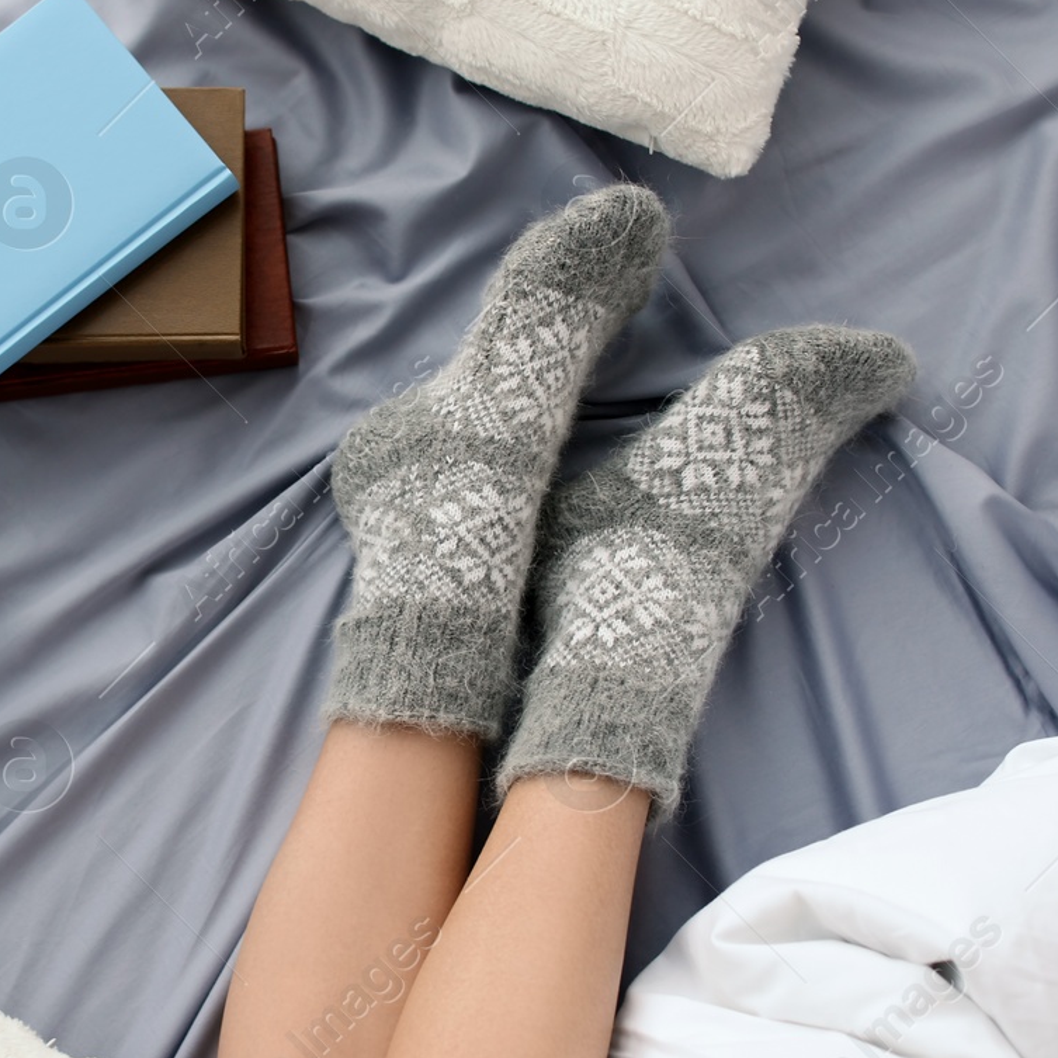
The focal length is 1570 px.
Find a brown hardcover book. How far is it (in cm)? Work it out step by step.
Location: (173, 274)
Edges: (128, 358), (236, 89)
Span in pixels = sqrt((236 - 128)^2 + (358 - 89)^2) = 290 px
Physical span ≈ 15.1 cm
Distance from the camera = focal length * physical span / span in pixels = 1570 * 15.1 / 290 = 81.7 cm
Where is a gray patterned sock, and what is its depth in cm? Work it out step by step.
Location: (477, 474)
Edges: (370, 721), (603, 190)
Span in pixels = sqrt((603 - 370)^2 + (721 - 190)^2) = 580 px
Physical span ≈ 30.7 cm
Distance from the camera = focal length * physical span / span in pixels = 1570 * 30.7 / 580 = 83.1 cm
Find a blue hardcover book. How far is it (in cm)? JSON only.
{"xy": [3, 201], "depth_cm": 81.4}
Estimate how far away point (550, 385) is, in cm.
84.6
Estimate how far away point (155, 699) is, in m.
0.810
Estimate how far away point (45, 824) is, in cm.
79.9
